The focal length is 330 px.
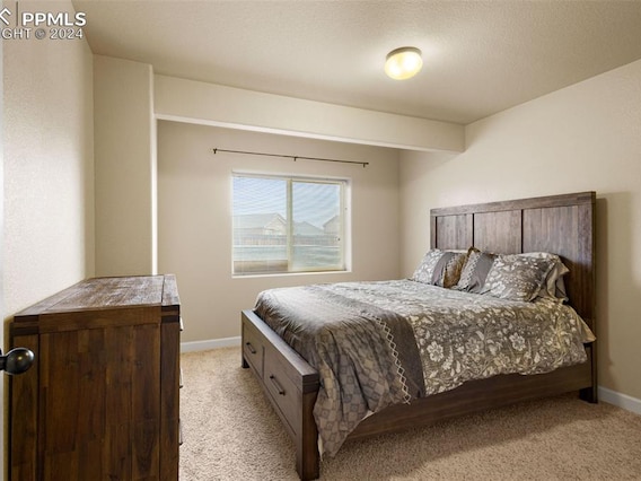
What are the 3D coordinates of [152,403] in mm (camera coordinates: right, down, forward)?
(-579, 562, 1108)

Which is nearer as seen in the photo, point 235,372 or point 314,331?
point 314,331

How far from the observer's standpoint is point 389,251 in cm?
459

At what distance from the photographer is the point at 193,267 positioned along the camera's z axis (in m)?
3.45

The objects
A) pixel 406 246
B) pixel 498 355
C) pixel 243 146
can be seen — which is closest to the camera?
pixel 498 355

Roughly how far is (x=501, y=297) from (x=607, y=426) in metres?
0.97

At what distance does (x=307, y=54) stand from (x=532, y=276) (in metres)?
2.32

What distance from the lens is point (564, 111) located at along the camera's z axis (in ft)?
9.26

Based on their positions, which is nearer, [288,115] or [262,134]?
[288,115]

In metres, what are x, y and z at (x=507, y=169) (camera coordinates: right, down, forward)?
(1.80, -0.68, 3.27)

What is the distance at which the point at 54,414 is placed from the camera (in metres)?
1.01

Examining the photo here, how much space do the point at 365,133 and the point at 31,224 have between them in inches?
107

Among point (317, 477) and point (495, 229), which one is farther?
point (495, 229)

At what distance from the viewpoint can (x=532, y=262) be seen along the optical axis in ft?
8.73

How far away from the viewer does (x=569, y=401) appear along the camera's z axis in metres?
2.53

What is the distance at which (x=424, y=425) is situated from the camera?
6.41 ft

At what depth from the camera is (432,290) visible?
118 inches

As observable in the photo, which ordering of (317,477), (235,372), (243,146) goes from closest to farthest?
(317,477) < (235,372) < (243,146)

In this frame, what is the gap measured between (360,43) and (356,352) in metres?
1.90

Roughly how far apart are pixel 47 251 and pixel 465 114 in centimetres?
362

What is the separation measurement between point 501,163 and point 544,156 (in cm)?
41

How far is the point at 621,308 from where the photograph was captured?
2509 mm

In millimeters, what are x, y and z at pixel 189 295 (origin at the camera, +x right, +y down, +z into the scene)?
(-1400, 580, 3427)
